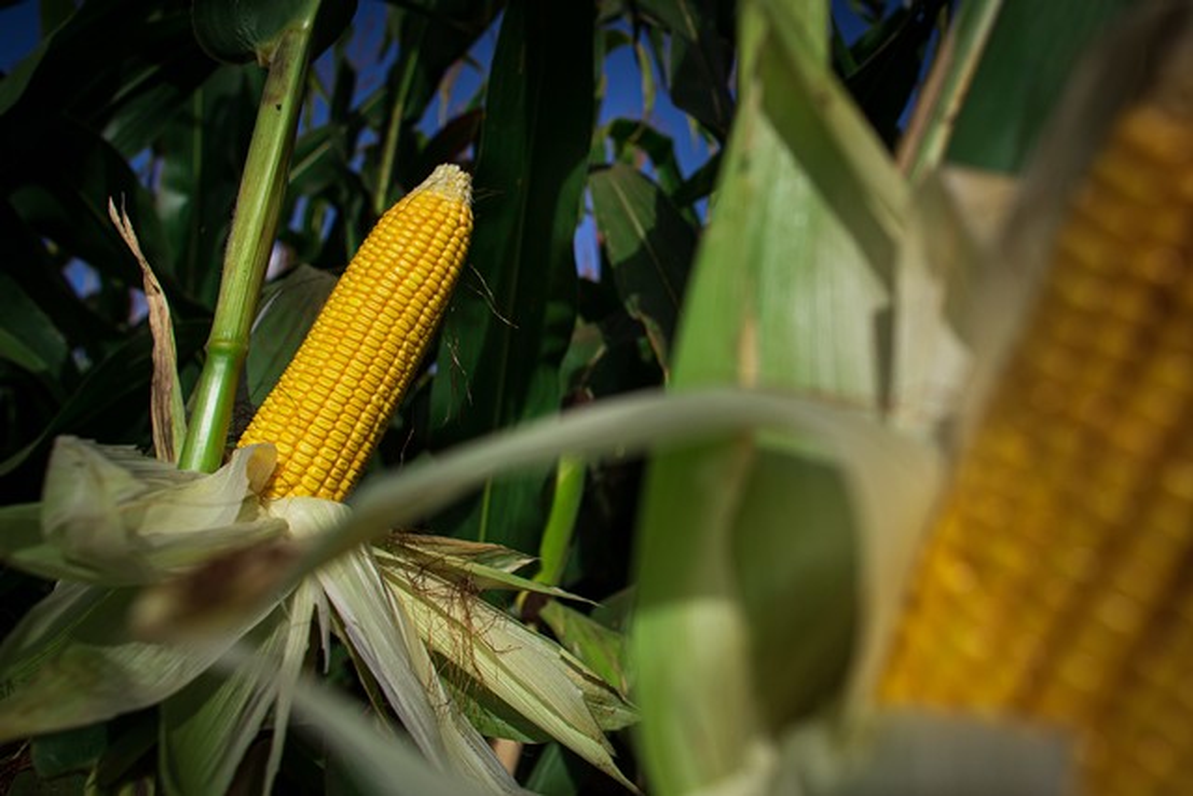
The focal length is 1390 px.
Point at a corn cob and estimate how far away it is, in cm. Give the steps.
Location: (366, 342)
Edges: (284, 494), (459, 170)
Apparent size = sqrt((459 - 284)**2 + (494 - 170)**2) = 368 px
Real size ~ 18.1 cm
Depth = focal length * real size / apparent size = 1390 * 18.1 / 368 = 68.4 cm
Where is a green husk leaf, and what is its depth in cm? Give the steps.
Location: (150, 509)
Edges: (41, 511), (280, 521)
Apparent size = sqrt((280 - 41)**2 + (521 - 511)**2) = 239 px
Real size ~ 9.3 cm
Depth = focal length * real size / apparent size = 1390 * 9.3 / 239 = 54.1 cm
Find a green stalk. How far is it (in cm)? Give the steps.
Location: (246, 250)
Edges: (202, 470), (299, 27)
Apparent size = sqrt((299 - 202)**2 + (470 - 27)**2) = 453 px
Real size ~ 21.7 cm
Depth = focal length * real size / apparent size = 1390 * 21.7 / 453 = 66.6 cm
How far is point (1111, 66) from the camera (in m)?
0.386
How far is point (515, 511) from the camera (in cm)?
85.6
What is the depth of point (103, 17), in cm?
86.6
